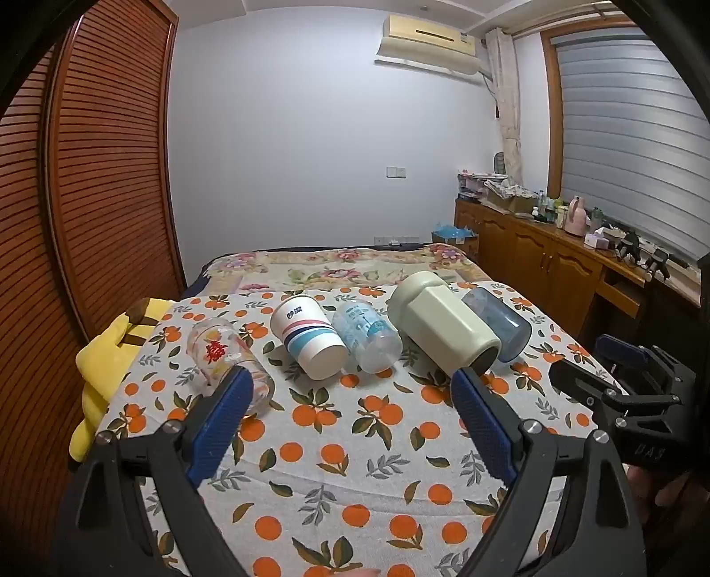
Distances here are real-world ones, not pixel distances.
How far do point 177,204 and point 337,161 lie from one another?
1.393 metres

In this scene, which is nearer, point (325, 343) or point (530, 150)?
point (325, 343)

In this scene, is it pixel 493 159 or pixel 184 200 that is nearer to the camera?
pixel 184 200

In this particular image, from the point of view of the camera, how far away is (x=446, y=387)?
0.286 metres

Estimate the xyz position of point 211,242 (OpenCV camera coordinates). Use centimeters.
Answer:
(-121.4, -45.1, 207.4)

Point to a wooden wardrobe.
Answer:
(88, 177)

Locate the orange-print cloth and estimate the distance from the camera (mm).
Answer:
(355, 443), 223 mm

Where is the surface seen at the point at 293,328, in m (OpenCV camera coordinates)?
(-0.066, 0.037, 0.294)

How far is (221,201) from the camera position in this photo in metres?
1.941

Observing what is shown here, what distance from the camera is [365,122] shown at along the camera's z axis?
6.126 ft

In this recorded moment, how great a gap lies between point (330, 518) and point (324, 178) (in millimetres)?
2186

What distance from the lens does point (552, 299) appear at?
129.8 centimetres

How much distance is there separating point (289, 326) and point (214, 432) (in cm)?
23.0

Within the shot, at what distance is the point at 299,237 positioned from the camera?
222.0 cm

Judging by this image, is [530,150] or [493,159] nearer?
[530,150]

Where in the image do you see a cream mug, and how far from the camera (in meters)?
(443, 329), 0.282 meters

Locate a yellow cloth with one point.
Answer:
(102,368)

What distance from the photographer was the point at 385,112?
184.7 centimetres

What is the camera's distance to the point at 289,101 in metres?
1.682

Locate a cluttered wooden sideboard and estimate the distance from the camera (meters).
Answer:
(554, 248), 1.252 meters

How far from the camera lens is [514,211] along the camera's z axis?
1.607m

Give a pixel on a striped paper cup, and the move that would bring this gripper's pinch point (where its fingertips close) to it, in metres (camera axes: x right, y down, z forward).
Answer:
[310,337], offset (-0.045, 0.009, 0.151)

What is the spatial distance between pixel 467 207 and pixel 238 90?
2135 millimetres
